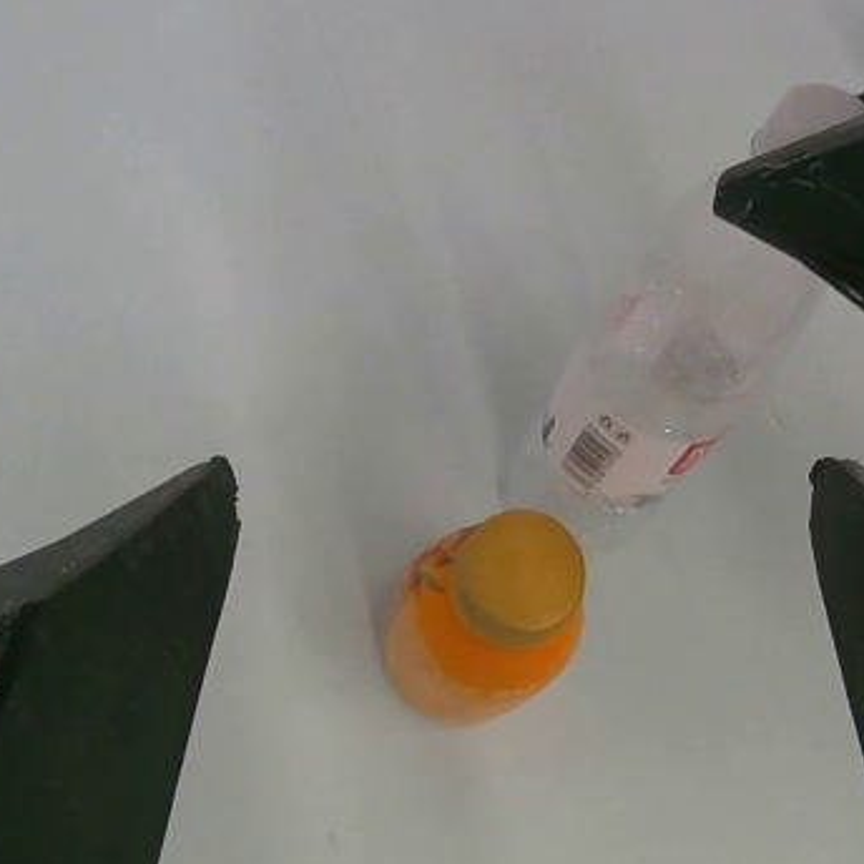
**Sideways adjustment for the label at (601, 453) (cm)? A rough figure will do.**
3 cm right.

**How far forward of the tool tip is the label at (601, 453), along the tool axis (cm)? A rough figure will do.**
Roughly 13 cm.

**Measured only along the gripper's pointing direction, how far away from the fingertips is the orange bottle at (483, 631) (cm)? A rough figure will do.**
Roughly 5 cm.

**Is the orange bottle at (483, 631) to the gripper's left or to its right?**
Left.

